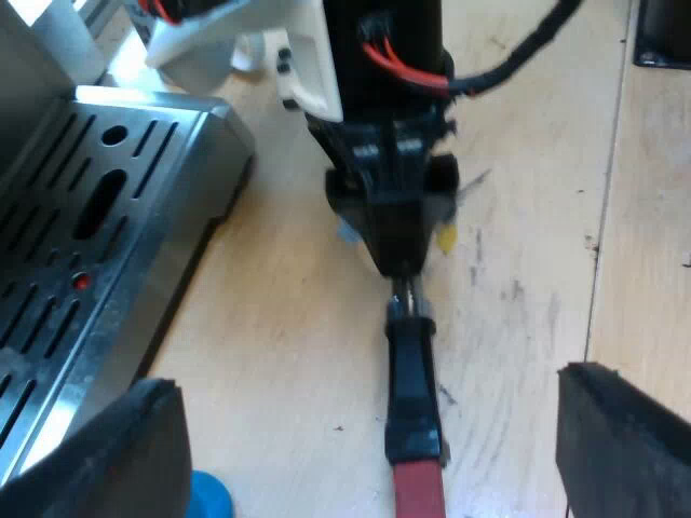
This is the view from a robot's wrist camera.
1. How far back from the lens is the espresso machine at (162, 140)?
42.9 centimetres
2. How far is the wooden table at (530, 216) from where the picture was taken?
42.1 centimetres
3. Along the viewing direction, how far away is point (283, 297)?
41.5 centimetres
